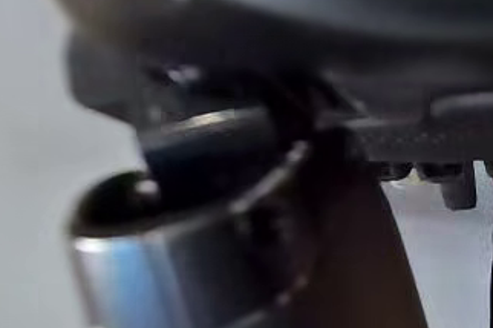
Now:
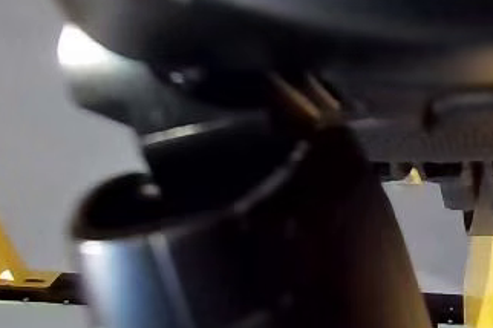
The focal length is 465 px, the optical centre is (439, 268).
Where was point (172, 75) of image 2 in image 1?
on the gripper
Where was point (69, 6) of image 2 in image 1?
on the gripper
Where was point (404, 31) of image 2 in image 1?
on the gripper
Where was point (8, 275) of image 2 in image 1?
out of view
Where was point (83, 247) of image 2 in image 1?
on the gripper
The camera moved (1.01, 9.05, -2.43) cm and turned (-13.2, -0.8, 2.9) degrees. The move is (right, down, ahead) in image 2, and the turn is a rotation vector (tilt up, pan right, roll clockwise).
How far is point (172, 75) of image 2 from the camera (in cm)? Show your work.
Same point in image 1: it moves with the camera, so can't triangulate
Depth ~ 5.4 cm
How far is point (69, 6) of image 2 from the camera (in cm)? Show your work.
Same point in image 1: it moves with the camera, so can't triangulate
Depth ~ 5.1 cm
